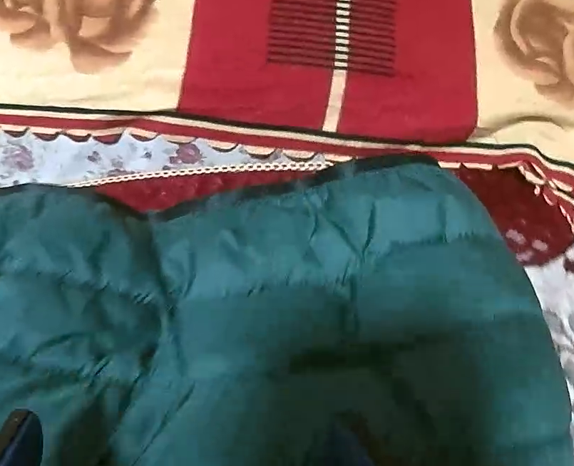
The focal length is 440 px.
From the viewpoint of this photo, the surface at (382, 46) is 38.7 cm away.
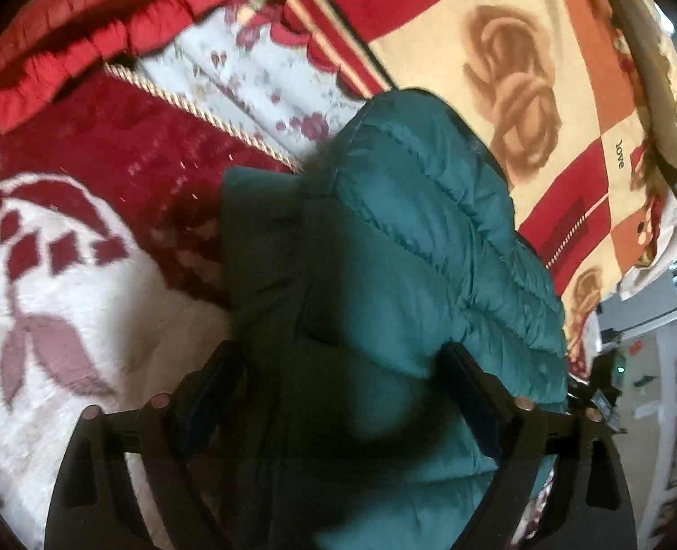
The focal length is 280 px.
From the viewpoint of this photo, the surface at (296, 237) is 10.2 cm away.
